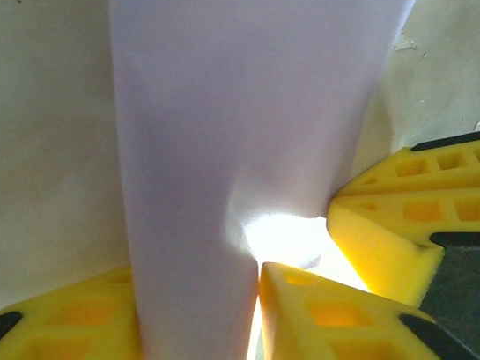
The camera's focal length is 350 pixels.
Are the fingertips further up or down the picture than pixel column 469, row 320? Up.
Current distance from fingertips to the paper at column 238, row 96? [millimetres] 49 mm.
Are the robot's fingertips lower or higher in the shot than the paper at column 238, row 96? Lower.
